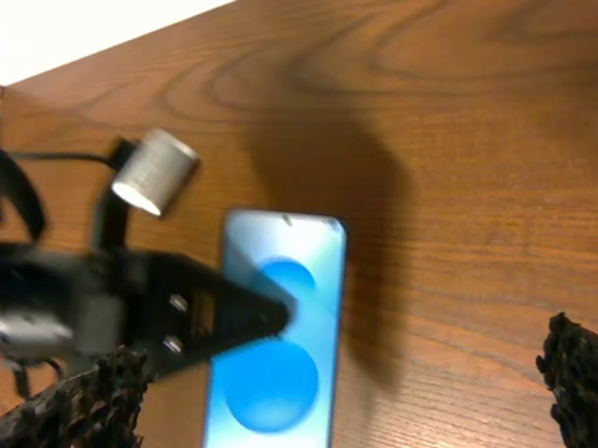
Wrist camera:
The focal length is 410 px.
**Checking: how far is the spot at pixel (526, 264) from my camera right now, in millimetres? Tell me briefly.**
The camera is 252 mm from the spot at pixel (526, 264).

**depth of the spot at pixel (583, 421)
Give it in millimetres. Tell me briefly.**
It's roughly 78 mm from the lens.

**In this picture, how far from the camera is the spot at pixel (191, 45), in millimetres? Tell me briefly.**
About 488 mm.

**Let me know whether the spot at pixel (486, 336) is farther from the camera than 100 mm.**
yes

